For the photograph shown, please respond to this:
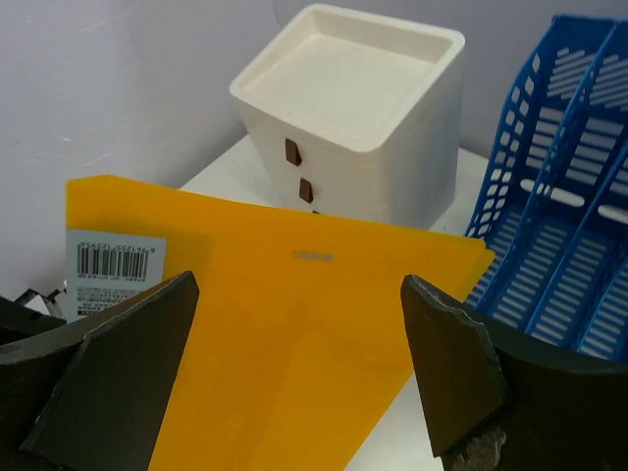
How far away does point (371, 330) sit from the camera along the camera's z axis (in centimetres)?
24.0

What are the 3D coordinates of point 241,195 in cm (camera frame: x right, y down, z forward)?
(-14.6, -9.2, 77.7)

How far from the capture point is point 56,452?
0.072 metres

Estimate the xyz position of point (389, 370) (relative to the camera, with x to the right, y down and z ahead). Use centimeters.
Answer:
(5.1, 8.9, 26.4)

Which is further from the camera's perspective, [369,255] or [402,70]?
[402,70]

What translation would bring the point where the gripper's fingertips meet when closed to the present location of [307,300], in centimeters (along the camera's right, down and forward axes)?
(0.2, 1.7, 7.1)

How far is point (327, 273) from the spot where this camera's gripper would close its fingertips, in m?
0.066

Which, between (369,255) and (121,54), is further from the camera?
(121,54)

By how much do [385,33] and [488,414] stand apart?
532 millimetres

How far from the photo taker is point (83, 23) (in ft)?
1.976

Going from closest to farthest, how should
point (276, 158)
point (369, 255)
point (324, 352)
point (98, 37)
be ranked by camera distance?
point (369, 255)
point (324, 352)
point (276, 158)
point (98, 37)

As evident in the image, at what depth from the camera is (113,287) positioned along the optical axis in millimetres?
187

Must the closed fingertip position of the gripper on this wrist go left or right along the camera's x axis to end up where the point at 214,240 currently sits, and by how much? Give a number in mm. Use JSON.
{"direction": "left", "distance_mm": 43}

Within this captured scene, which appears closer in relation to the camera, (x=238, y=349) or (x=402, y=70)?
(x=238, y=349)

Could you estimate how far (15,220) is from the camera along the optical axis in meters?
0.674

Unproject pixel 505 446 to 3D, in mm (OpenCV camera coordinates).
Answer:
(37, 39, 73)

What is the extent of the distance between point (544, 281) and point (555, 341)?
0.284ft

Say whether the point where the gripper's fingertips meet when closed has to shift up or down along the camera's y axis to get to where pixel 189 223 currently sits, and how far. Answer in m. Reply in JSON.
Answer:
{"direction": "up", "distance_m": 0.025}

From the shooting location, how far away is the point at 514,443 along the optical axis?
69mm

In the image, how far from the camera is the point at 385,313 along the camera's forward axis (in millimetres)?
235

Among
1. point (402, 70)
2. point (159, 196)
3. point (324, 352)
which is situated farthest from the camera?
point (402, 70)

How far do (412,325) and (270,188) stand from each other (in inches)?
25.83

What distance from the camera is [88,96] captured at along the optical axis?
658mm

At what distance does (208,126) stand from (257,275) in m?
0.726

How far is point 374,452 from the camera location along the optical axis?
18.39 inches

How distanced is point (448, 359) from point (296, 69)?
21.03 inches

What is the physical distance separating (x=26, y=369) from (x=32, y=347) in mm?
17
